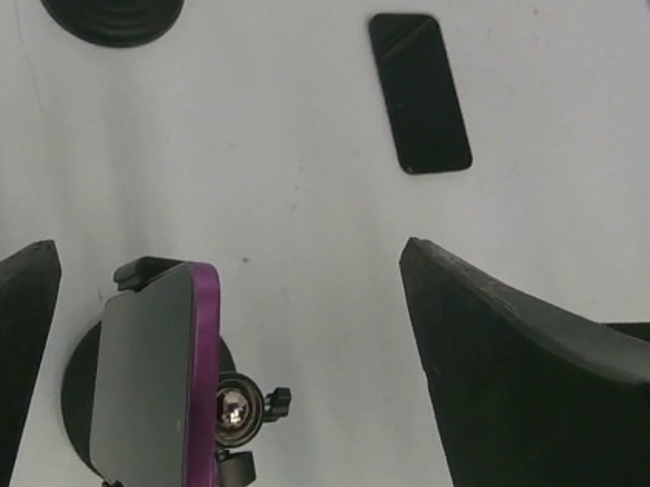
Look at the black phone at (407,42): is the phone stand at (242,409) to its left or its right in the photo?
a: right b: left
b
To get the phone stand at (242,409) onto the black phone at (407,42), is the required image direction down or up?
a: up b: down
a
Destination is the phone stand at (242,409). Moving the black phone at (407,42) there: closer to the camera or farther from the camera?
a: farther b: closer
b
